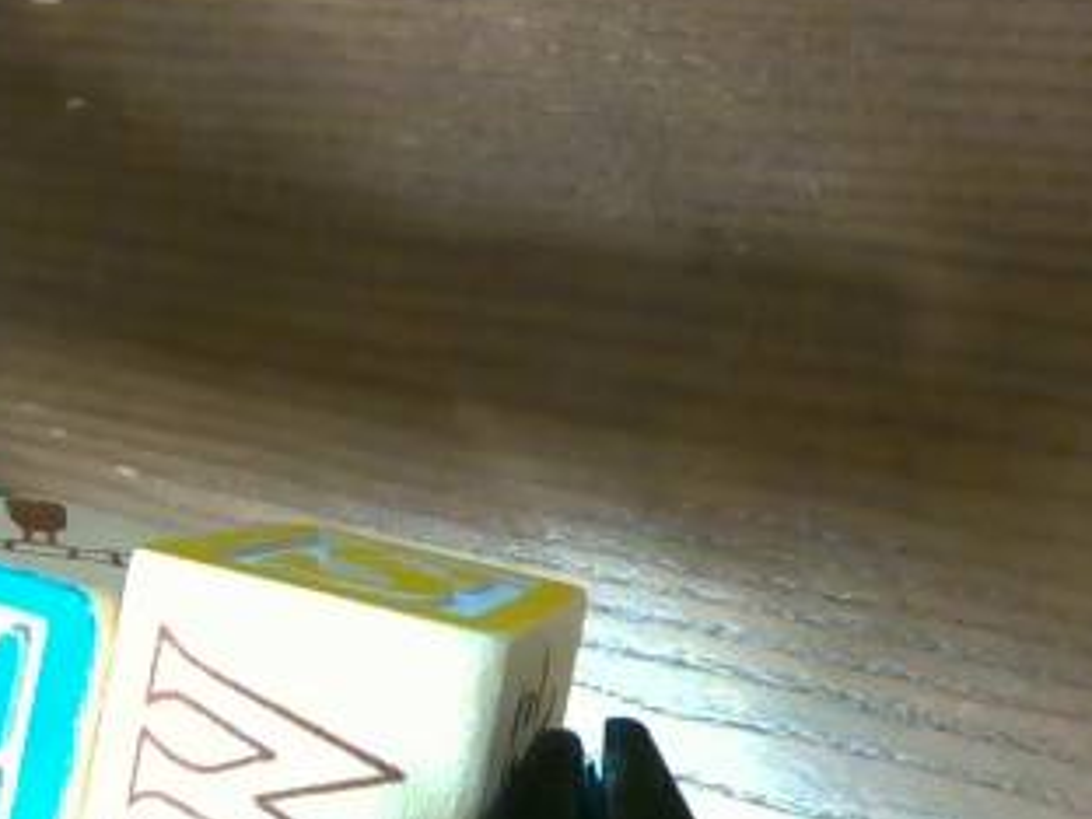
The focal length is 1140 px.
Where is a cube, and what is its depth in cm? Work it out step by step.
Location: (341, 666)
Endpoints: (98, 734), (473, 818)
Span in the image = sqrt((473 - 98)^2 + (818 - 734)^2) = 384 px
True span: about 2.9 cm
Depth = focal length * true span / span in the image = 1140 * 2.9 / 384 = 8.6 cm
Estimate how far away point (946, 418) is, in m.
0.14
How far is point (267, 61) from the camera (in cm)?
16.8
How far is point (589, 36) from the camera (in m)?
0.16
